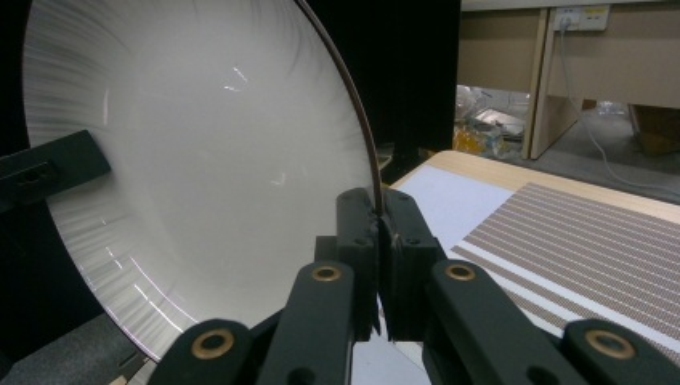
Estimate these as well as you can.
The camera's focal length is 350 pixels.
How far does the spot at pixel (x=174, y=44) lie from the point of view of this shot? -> 14.3 centimeters, roughly.
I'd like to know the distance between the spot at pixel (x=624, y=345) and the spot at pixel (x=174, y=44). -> My estimate is 16.7 centimeters.
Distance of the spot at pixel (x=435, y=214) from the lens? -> Somewhere near 44.4 centimeters.
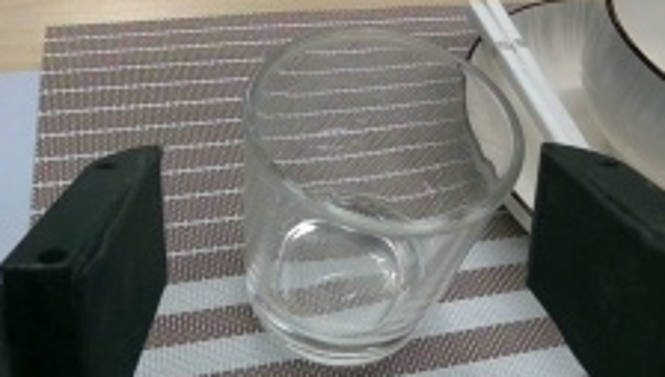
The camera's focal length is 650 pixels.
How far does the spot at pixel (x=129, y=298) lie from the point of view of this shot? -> 8.5 centimeters, roughly.
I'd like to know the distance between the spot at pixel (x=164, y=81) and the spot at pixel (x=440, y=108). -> My estimate is 14.4 centimeters.
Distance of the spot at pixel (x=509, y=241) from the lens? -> Somewhere near 25.6 centimeters.
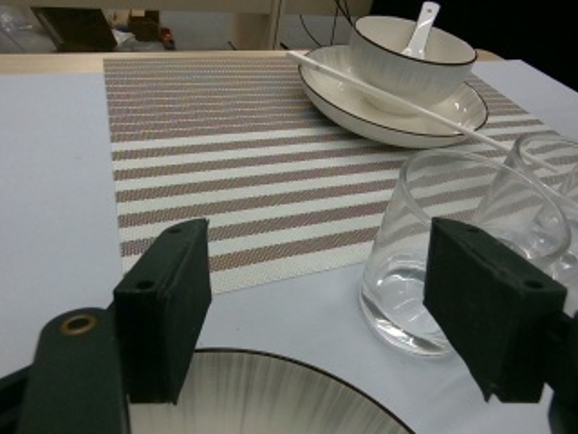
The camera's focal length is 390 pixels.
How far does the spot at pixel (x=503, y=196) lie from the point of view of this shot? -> 19.5 centimeters, roughly.
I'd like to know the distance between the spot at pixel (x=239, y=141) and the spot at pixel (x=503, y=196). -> My estimate is 20.0 centimeters.
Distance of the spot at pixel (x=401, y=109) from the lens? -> Somewhere near 36.4 centimeters.
